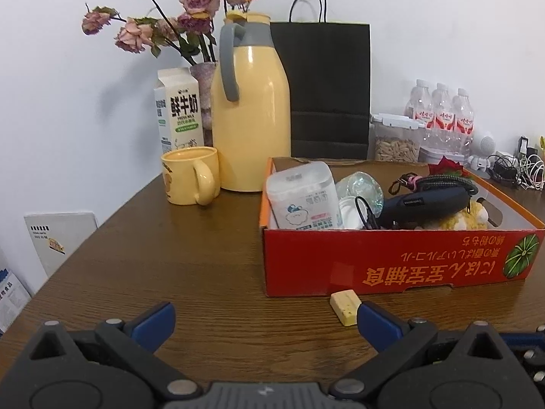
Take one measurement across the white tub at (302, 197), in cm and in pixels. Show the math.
Real span ≈ 6.5 cm
Opposite edges: (268, 200), (337, 194)
Span in the image = √((337 - 268)² + (200 - 194)²) = 69 px
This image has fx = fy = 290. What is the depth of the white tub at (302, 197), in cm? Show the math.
Depth = focal length · real span / span in the image = 290 · 6.5 / 69 = 27.3 cm
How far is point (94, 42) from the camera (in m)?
0.576
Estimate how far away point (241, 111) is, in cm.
42.4
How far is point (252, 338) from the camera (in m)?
0.216
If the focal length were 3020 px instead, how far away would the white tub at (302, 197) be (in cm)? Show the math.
Depth = focal length · real span / span in the image = 3020 · 6.5 / 69 = 284.5 cm
